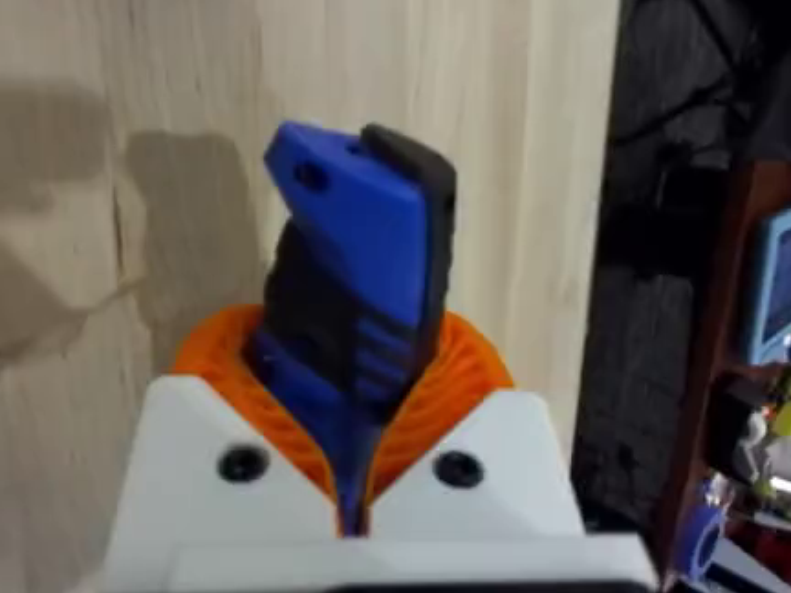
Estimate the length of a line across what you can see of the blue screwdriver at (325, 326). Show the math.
Actual size ~ 4.4 cm
Endpoints: (263, 321), (438, 337)
Apparent size = sqrt((438 - 263)**2 + (337 - 321)**2) = 176 px
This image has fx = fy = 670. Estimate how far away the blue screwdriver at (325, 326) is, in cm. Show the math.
Distance = focal length * actual size / apparent size = 670 * 4.4 / 176 = 16.8 cm
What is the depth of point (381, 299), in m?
0.16
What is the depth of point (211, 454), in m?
0.14
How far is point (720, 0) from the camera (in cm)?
227.3
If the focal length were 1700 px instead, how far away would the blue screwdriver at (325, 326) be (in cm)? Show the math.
Distance = focal length * actual size / apparent size = 1700 * 4.4 / 176 = 42.5 cm
